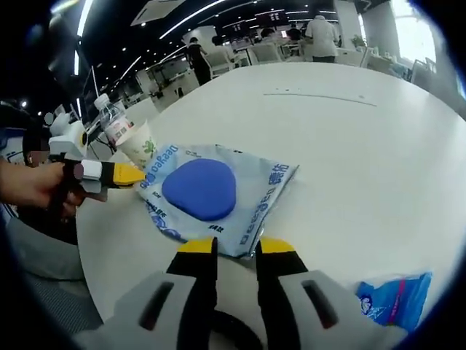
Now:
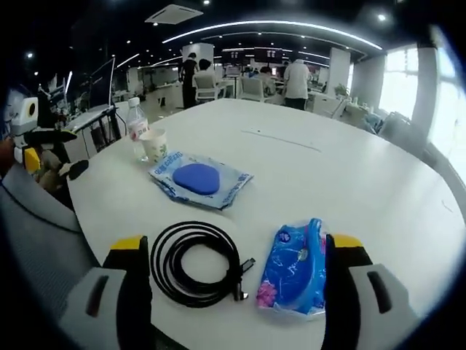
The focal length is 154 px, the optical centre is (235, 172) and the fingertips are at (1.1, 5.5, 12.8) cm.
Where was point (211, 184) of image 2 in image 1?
[221, 198]
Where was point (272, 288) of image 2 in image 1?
out of view
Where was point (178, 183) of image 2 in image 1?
[169, 201]
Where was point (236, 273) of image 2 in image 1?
out of view
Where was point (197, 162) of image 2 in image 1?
[198, 157]
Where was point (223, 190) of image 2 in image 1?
[242, 208]
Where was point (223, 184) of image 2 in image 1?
[243, 193]
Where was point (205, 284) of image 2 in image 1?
out of view
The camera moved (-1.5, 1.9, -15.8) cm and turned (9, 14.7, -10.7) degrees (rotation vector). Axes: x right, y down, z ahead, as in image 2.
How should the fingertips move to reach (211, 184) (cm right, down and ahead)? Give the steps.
Same point in image 1: (221, 198)
Lens distortion: small
Without the rotation = (221, 198) rotated by (-9, -14.7, 10.7) degrees = (170, 219)
Shift in x = 170 − 211 = -41 px
Pixels from centre = 170 − 235 = -65 px
Depth = (focal length × move right − pixels from centre × move ahead) / shift = (154 × (-1.5) − (-65) × (-15.8)) / (-41) = (-231 − 1027) / (-41) = -1258 / (-41) = 30.7 cm
Right of the camera ≈ -4.9 cm
Down from the camera ≈ 2.6 cm
Offset = (right, down, depth) − fingertips = (-4.9, 2.6, 30.7) − (1.1, 5.5, 12.8) = (-6.0, -2.9, 17.9) cm
If I closed now, would that point be between the fingertips? no
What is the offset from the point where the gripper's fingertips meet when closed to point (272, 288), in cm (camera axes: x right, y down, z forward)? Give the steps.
Same point in image 1: out of view, so can't triangulate
Depth ≈ 14.2 cm
Right of the camera ≈ 4.4 cm
Down from the camera ≈ 14.0 cm
Offset = (right, down, depth) − fingertips = (4.4, 14.0, 14.2) − (1.1, 5.5, 12.8) = (3.3, 8.5, 1.4) cm
If I closed now, would that point be between the fingertips? no
